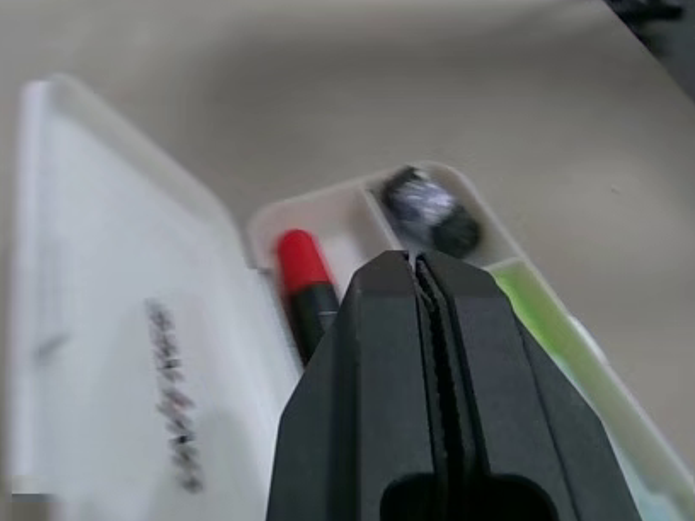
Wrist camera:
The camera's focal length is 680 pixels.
Determine whether point (542, 329) or point (511, 385) is closer to the camera. Answer: point (511, 385)
Depth of point (147, 74) from the viewer? Answer: around 13.1in
i need the depth for point (203, 196) Answer: around 9.3in
which is deeper point (498, 416) or point (264, 309) Answer: point (264, 309)
Estimate how far from the lens point (363, 356) is. Answer: around 2.7in
Next, the distance between point (542, 329) and point (511, 385). Answer: around 5.4in
What's the 3D distance point (147, 74) to point (203, 196)? Answer: around 5.1in
Say how far point (264, 309) is from point (498, 416). Answer: around 5.9in
